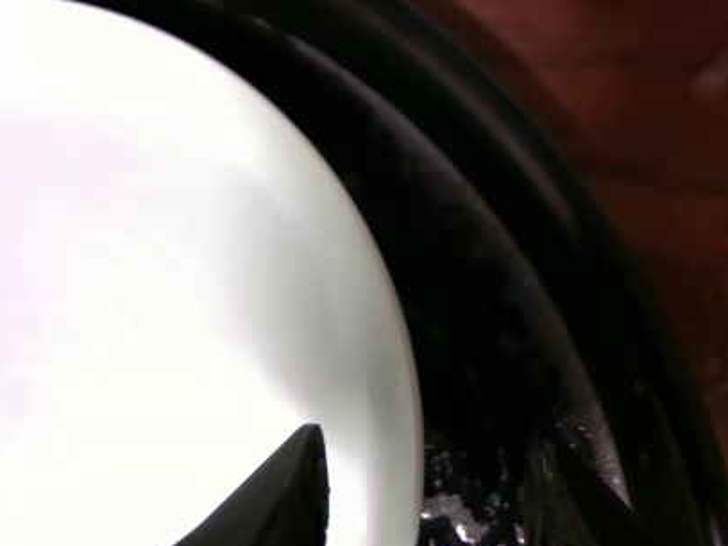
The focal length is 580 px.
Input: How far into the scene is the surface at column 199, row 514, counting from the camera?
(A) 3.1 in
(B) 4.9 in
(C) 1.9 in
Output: B
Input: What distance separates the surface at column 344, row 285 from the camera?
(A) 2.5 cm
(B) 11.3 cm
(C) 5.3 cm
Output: B
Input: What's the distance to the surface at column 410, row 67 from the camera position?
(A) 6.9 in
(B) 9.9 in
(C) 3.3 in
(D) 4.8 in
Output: D
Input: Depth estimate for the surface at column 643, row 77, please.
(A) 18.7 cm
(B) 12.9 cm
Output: B
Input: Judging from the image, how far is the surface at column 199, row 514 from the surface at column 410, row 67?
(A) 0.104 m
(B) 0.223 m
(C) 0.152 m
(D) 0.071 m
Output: A
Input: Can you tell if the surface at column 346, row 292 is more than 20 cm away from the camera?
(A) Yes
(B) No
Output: B
